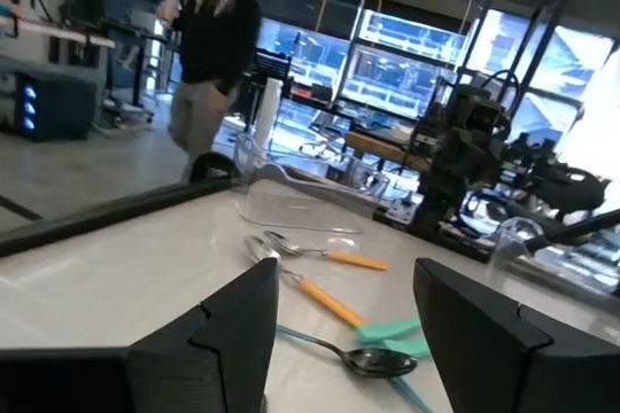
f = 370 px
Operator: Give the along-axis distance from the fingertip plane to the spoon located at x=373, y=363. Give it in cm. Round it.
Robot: Around 16 cm to go.
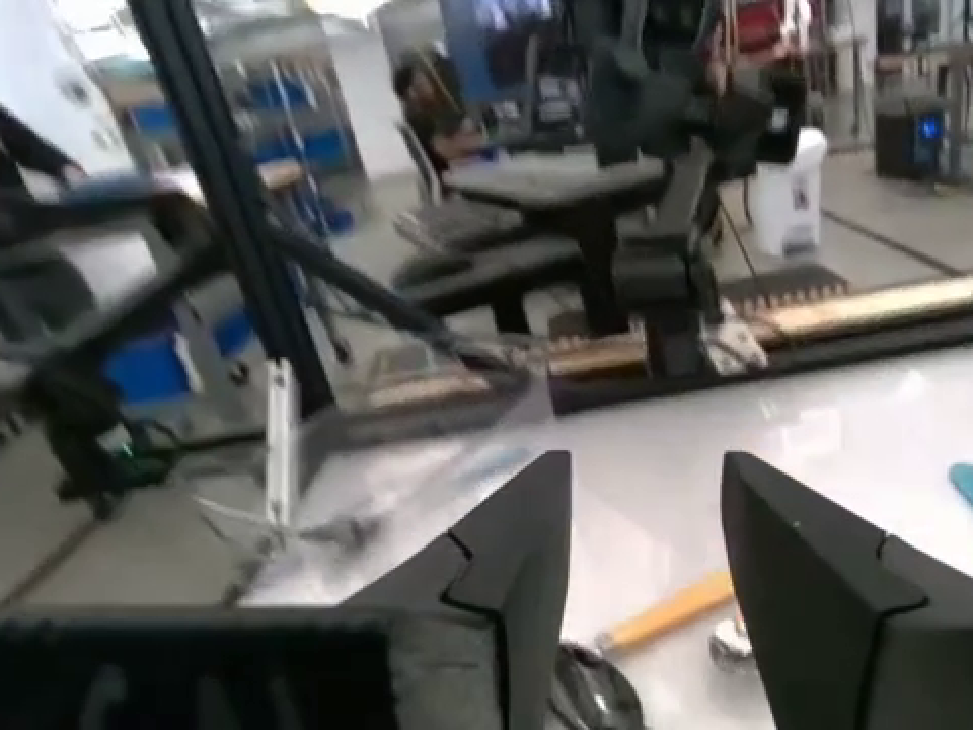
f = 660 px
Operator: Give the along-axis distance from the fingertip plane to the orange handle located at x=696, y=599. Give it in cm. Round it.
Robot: Around 22 cm to go.
